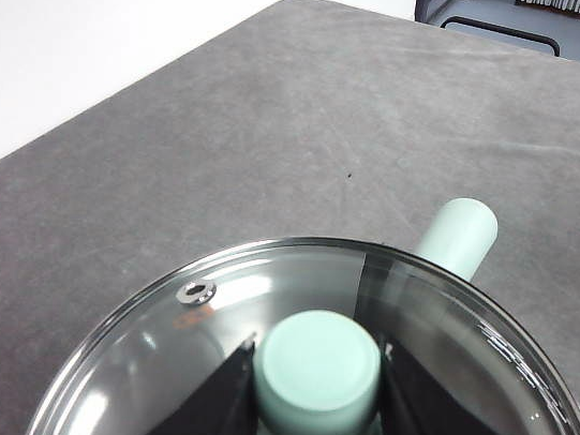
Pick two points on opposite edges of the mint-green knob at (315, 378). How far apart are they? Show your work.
Physical size ~ 2.7 cm
Endpoints: (254, 378), (377, 378)
Size in pixels = 377 - 254 = 123 px
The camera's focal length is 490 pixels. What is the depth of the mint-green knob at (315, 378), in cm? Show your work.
Depth = focal length * physical size / size in pixels = 490 * 2.7 / 123 = 10.8 cm
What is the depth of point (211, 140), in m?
0.483
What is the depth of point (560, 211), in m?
0.430
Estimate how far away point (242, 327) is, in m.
0.179
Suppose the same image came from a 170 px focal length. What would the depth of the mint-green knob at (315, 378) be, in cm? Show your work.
Depth = focal length * physical size / size in pixels = 170 * 2.7 / 123 = 3.7 cm
